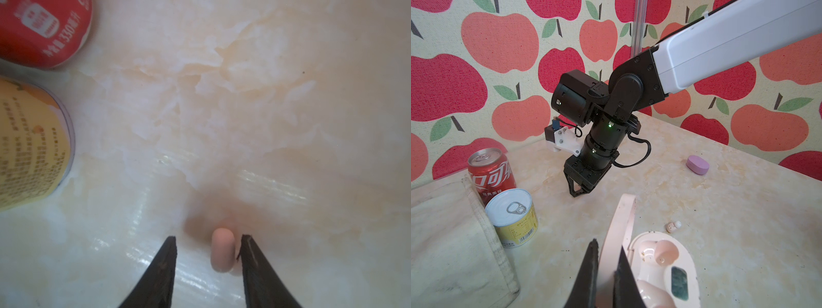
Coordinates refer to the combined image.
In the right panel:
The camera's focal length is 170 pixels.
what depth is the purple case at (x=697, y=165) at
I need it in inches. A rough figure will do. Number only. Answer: 19
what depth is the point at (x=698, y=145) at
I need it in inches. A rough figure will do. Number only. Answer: 24
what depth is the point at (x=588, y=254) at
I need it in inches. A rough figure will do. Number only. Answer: 3
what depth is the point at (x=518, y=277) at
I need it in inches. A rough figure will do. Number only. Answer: 10
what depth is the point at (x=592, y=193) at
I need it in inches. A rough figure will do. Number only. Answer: 16
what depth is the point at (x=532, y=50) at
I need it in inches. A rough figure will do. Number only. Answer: 20
